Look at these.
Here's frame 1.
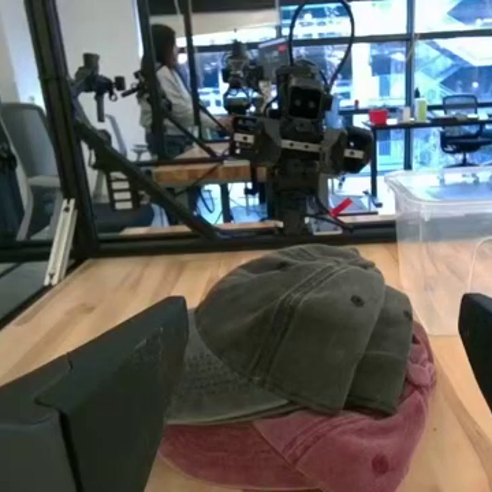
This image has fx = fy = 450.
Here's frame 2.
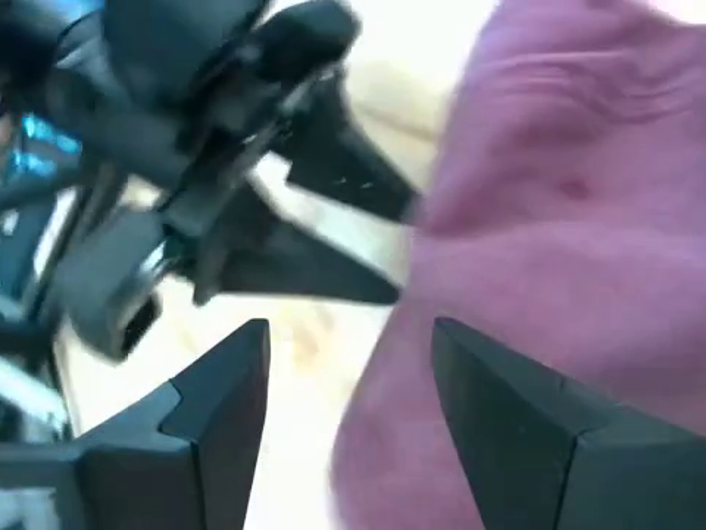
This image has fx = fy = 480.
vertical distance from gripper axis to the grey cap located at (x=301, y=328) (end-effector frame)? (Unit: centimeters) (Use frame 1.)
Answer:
8.7 cm down
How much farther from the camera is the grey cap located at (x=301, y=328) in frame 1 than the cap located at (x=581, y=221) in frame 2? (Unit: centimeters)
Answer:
11.2 cm
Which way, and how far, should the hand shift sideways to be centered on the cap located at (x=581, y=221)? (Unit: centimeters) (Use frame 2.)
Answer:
8.0 cm right
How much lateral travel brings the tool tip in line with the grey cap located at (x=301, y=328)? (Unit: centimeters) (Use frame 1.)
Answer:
0.4 cm left
